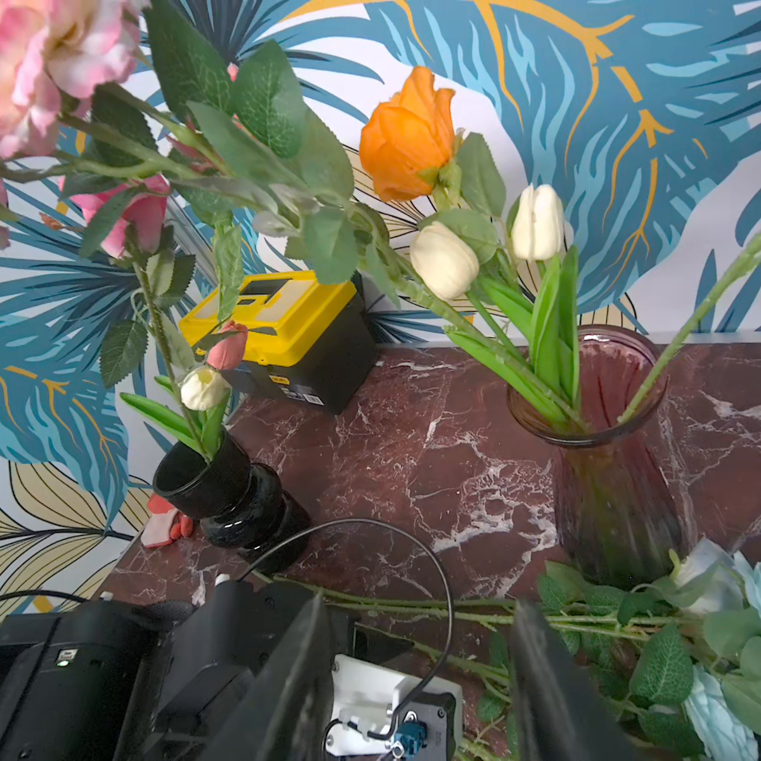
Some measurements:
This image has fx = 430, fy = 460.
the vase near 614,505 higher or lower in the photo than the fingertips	Higher
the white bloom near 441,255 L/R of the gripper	Right
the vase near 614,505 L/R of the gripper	Right
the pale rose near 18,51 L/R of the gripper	Left
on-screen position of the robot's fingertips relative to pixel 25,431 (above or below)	Below
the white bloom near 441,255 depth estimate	25.9 centimetres
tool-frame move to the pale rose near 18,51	Left: 12.4 centimetres, up: 11.2 centimetres, forward: 9.5 centimetres
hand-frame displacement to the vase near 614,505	Right: 14.5 centimetres, down: 13.5 centimetres, forward: 18.1 centimetres
